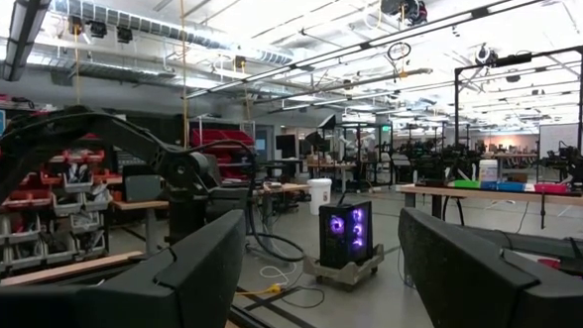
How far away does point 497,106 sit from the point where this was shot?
approx. 4.047 m
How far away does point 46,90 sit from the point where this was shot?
approx. 4.007 m
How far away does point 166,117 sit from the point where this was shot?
approx. 4.464 m
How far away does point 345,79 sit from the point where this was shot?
approx. 4.852 m
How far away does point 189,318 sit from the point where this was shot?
approx. 0.063 m
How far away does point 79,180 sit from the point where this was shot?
approx. 1.760 m
